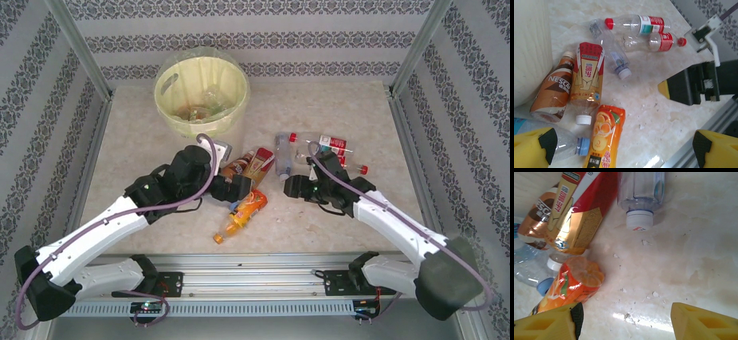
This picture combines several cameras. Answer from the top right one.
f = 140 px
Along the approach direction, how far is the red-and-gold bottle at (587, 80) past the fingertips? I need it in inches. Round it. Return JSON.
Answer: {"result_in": 7}
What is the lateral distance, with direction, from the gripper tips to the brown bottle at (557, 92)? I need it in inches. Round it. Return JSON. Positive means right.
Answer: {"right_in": -5}
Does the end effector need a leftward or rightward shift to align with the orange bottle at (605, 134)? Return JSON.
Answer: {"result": "left"}
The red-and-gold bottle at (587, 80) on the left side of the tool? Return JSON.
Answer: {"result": true}
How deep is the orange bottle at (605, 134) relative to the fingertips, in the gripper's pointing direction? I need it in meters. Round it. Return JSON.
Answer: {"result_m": 0.12}
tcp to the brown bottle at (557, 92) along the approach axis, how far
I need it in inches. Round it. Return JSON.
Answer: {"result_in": 6}
